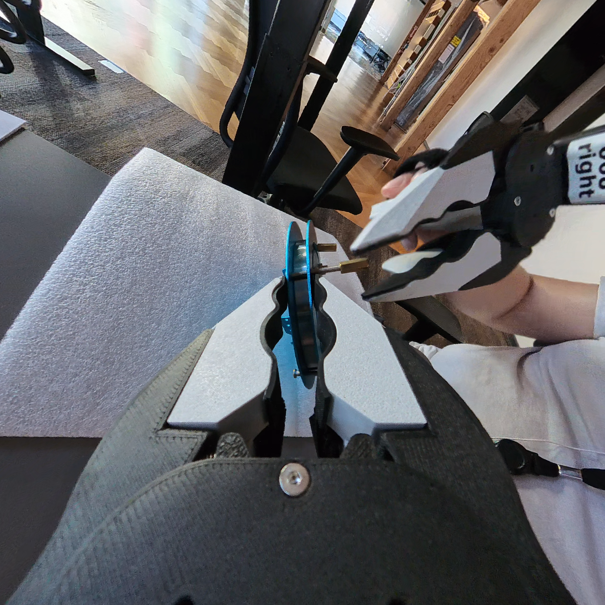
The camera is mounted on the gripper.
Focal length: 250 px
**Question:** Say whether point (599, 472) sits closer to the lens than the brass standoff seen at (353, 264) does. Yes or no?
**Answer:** no

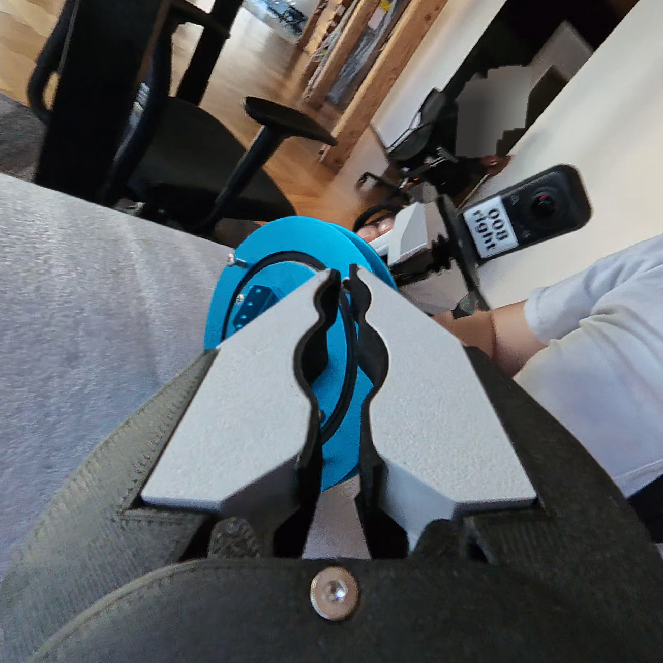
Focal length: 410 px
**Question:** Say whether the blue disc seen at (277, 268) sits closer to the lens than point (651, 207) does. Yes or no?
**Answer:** yes

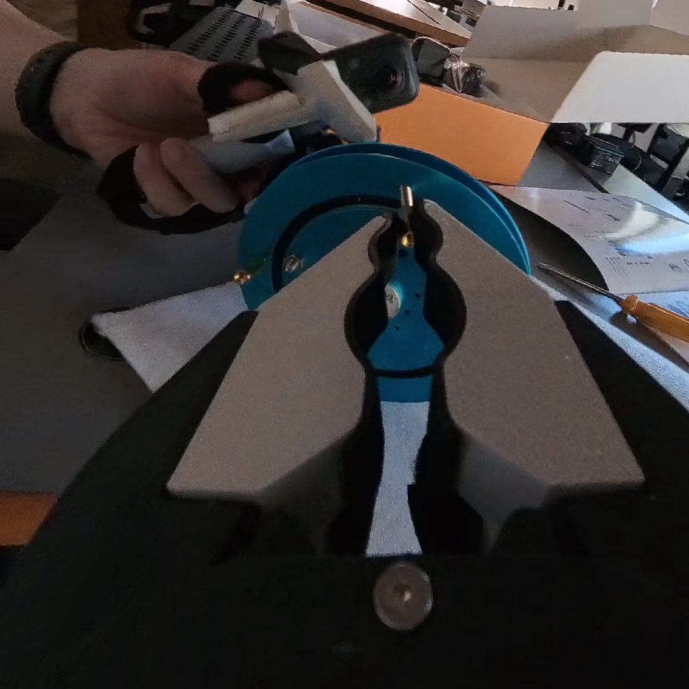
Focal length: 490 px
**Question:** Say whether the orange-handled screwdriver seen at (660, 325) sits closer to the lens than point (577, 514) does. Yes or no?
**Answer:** no

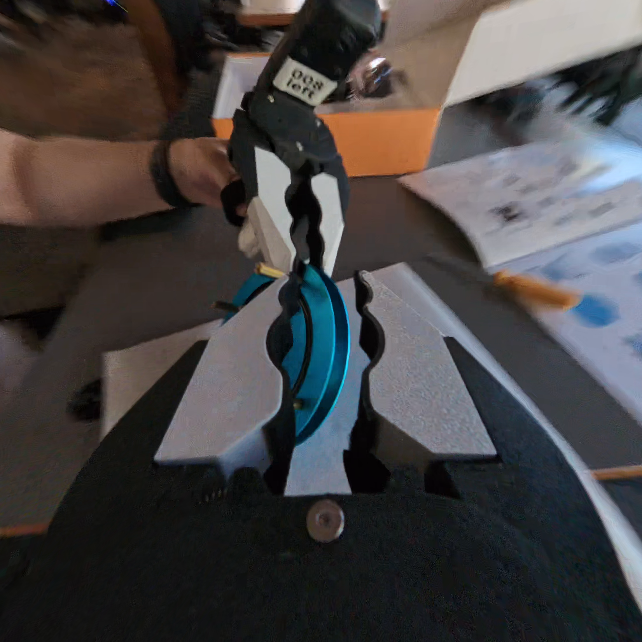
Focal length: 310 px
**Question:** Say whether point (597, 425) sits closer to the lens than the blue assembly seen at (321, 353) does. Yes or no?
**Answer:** no

